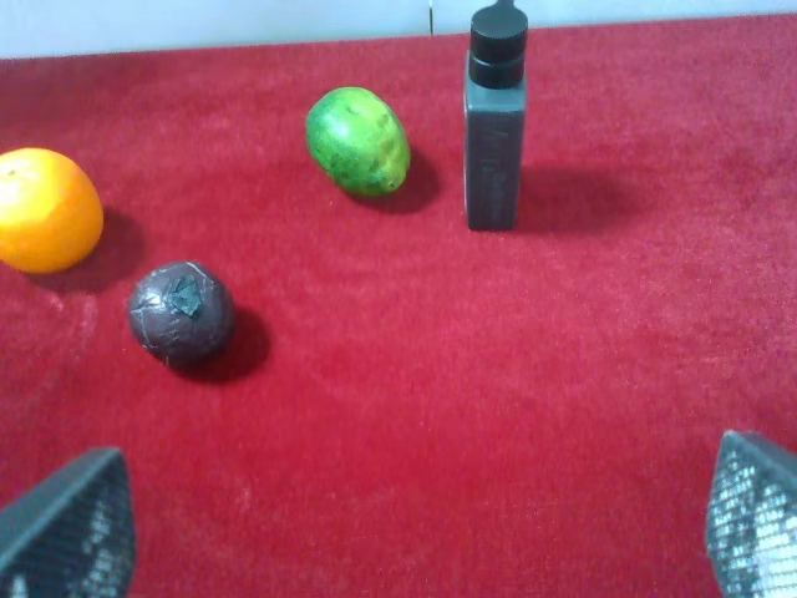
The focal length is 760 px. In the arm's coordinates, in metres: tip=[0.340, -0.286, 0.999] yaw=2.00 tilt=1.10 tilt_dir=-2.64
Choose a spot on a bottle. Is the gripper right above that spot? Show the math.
Bottle: pixel (499, 25)
Where the gripper would land: below the picture
Error right in the picture ≈ 0.045 m
Error up in the picture ≈ 0.330 m
Picture right, in the arm's axes = (cos(yaw), sin(yaw)) = (cos(2.00), sin(2.00)) = (-0.416, 0.909)
Picture up, in the arm's axes = (-sin(yaw), cos(yaw)) = (-0.909, -0.416)
Move = error right · picture right + error up · picture up = 0.045 · (-0.416, 0.909) + 0.330 · (-0.909, -0.416) = (-0.319, -0.096) m
Target = tip + move = (0.340, -0.286) + (-0.319, -0.096) = (0.021, -0.382) m
Length of the move = √((-0.319)² + (-0.096)²) = 0.333 m
Lined up (within 0.02 m)? 0.333 ≥ 0.02, so no
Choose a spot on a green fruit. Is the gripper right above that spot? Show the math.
Green fruit: pixel (358, 142)
Where the gripper would land: below the picture
Error right in the picture ≈ -0.047 m
Error up in the picture ≈ 0.344 m
Picture right, in the arm's axes = (cos(yaw), sin(yaw)) = (cos(2.00), sin(2.00)) = (-0.416, 0.909)
Picture up, in the arm's axes = (-sin(yaw), cos(yaw)) = (-0.909, -0.416)
Move = error right · picture right + error up · picture up = -0.047 · (-0.416, 0.909) + 0.344 · (-0.909, -0.416) = (-0.293, -0.186) m
Target = tip + move = (0.340, -0.286) + (-0.293, -0.186) = (0.047, -0.472) m
Length of the move = √((-0.293)² + (-0.186)²) = 0.347 m
Lined up (within 0.02 m)? 0.347 ≥ 0.02, so no
